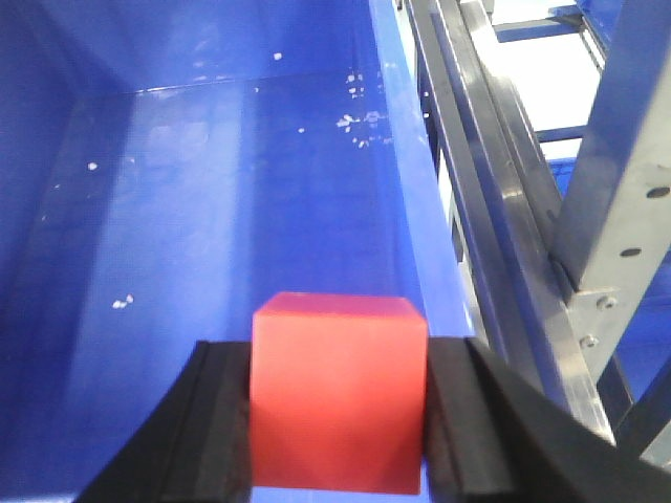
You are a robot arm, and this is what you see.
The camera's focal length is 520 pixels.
the red block @ (338, 408) further from lens than the spot at pixel (151, 197)
Write 1 for yes and 0 for no.
0

Figure out the depth difference between the spot at pixel (481, 103) and the closer spot at pixel (570, 347)
In mm, please.
185

In terms of depth, which comes first from the camera: the spot at pixel (622, 276) or the spot at pixel (361, 393)?
spot at pixel (361, 393)

Camera distance of the spot at pixel (144, 247) in mm?
447

I want to know how far the spot at pixel (612, 349) is from the camera. In mm, please.
400

Say how far the spot at pixel (481, 103) is from the red block @ (338, 408). In mm, please.
490

Tell me the distance between the spot at pixel (151, 197) and the spot at pixel (570, 347). In mm, please.
368

